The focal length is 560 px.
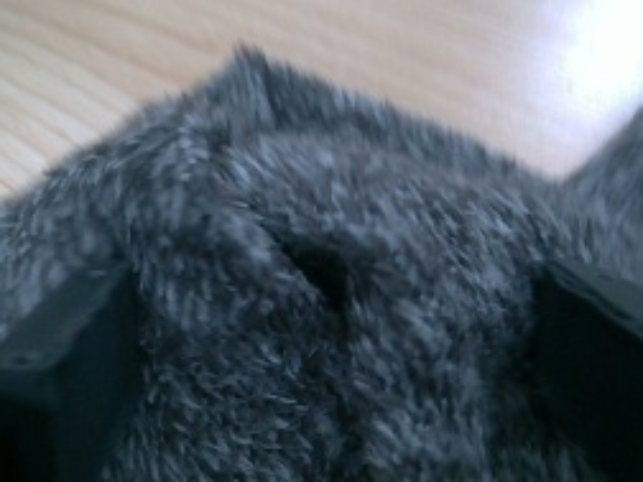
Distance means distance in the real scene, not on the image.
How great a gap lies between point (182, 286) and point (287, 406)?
0.091ft

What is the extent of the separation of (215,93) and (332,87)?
0.102 feet

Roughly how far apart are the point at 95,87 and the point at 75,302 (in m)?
0.100

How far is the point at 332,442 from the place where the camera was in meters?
0.095

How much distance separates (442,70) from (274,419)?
11.8cm

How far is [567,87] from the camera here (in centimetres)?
16.7

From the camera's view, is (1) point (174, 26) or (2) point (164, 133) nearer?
(2) point (164, 133)

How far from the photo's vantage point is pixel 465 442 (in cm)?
9.1

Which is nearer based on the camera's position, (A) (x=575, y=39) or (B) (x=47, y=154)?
(B) (x=47, y=154)

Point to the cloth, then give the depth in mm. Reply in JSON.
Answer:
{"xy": [327, 297], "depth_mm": 98}

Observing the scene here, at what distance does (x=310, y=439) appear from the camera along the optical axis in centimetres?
9.5

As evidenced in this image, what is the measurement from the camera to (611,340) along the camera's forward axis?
0.078 meters

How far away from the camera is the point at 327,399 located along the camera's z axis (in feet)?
0.315

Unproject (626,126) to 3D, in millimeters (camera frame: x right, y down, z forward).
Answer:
(83, -31, 156)

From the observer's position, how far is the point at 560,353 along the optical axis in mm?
90

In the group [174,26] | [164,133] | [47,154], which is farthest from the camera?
[174,26]

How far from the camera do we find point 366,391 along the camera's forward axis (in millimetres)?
92

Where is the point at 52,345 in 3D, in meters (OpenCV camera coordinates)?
(-0.033, 0.013, 0.066)
